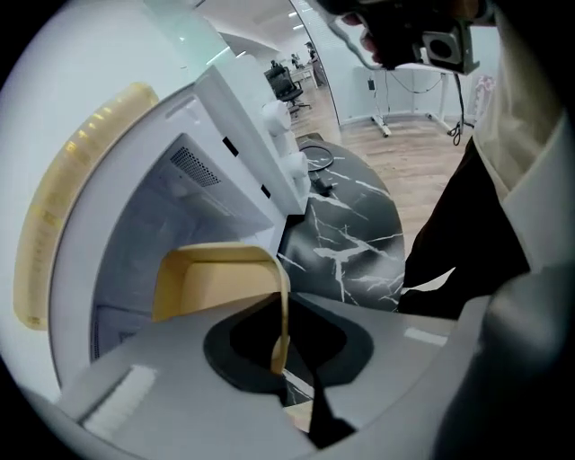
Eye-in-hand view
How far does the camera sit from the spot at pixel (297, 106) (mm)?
About 2510 mm
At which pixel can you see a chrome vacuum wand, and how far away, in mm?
Not in the image
